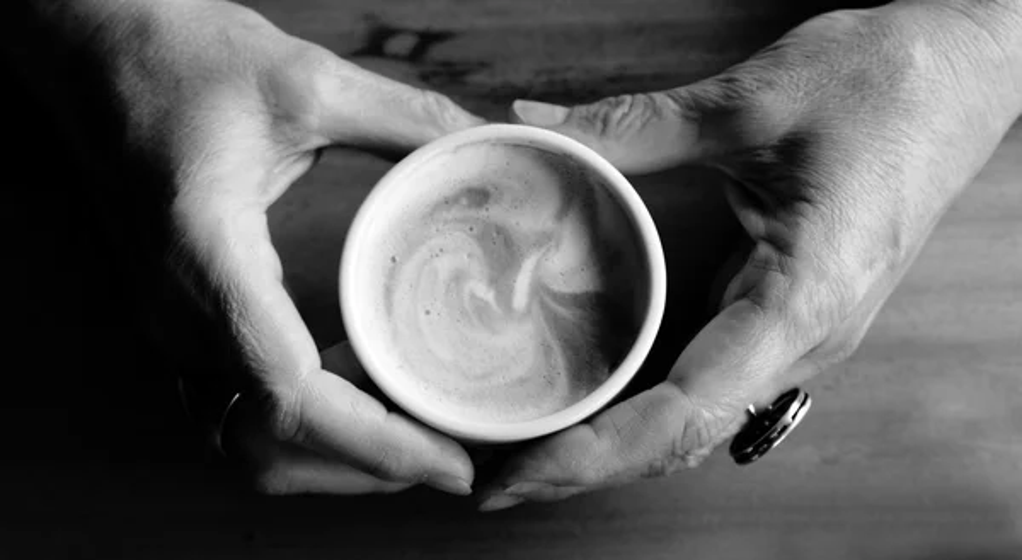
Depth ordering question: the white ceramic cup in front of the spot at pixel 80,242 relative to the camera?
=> yes
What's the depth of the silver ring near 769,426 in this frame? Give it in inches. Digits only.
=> 14.0
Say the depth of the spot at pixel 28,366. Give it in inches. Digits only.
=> 15.8
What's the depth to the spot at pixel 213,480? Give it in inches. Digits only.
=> 15.5
